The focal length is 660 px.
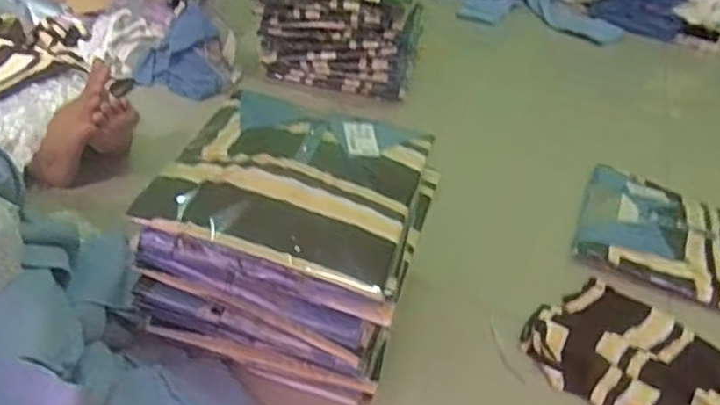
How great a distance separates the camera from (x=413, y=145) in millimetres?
767

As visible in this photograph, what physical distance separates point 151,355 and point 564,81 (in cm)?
107.1

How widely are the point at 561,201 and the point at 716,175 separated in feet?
1.12

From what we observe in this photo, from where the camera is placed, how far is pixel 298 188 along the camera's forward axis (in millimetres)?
681

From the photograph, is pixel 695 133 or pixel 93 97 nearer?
pixel 93 97

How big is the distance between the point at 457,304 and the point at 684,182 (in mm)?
536

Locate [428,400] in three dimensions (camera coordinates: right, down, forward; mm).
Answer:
(77, 225, 758)

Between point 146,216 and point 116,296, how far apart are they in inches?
6.37

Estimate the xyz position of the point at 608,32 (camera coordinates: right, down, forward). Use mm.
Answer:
(634, -439, 1762)

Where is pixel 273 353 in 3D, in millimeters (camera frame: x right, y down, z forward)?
(-94, 163, 702)

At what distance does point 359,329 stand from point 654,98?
3.416ft

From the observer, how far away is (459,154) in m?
1.11

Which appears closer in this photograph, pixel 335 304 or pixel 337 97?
pixel 335 304

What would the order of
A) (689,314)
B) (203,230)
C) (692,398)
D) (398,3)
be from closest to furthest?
(203,230), (692,398), (689,314), (398,3)

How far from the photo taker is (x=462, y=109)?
1.28 meters

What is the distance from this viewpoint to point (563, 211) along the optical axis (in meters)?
1.03

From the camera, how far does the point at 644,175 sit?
1154 mm

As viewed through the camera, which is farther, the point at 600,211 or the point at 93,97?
the point at 600,211

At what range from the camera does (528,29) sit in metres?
1.67

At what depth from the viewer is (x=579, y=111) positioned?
4.387 feet

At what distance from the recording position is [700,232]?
3.386 ft

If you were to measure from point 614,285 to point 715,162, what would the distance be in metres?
0.46

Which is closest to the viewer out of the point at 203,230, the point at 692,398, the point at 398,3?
the point at 203,230
